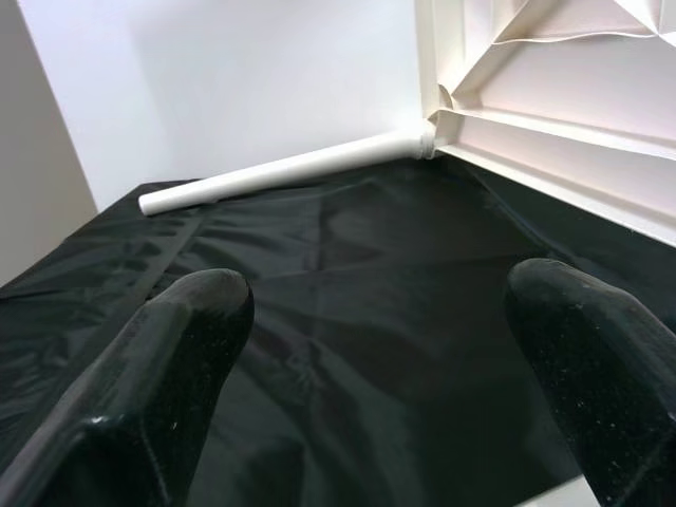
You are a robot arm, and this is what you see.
Which one's further back, point (398, 231) or point (520, 327)?
Answer:
Point (398, 231) is further.
Which one's further back, point (485, 233) or point (405, 405)?
Answer:
Point (485, 233) is further.
Which one's further back, point (456, 115) or point (356, 433)?
Answer:
Point (456, 115) is further.
How far off is point (98, 157) from whoever took this picture in m?
Answer:
Somewhere near 0.646 meters.
